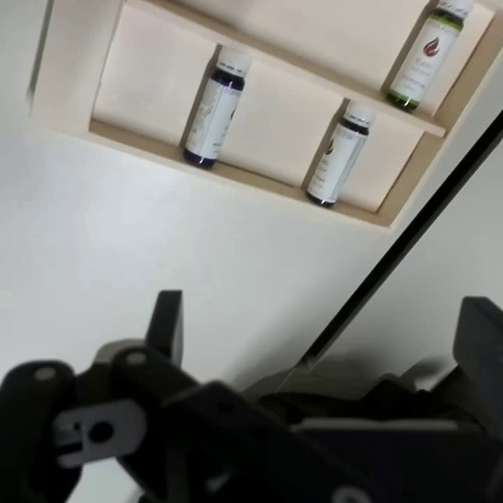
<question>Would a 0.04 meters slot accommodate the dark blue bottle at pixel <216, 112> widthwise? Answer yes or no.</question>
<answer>yes</answer>
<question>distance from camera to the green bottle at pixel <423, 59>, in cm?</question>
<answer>34.7 centimeters</answer>
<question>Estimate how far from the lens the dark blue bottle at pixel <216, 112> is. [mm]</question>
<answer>341 millimeters</answer>
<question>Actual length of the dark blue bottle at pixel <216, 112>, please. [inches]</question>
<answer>3.1 inches</answer>
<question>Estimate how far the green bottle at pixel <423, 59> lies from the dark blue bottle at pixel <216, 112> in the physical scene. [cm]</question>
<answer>14.5 centimeters</answer>
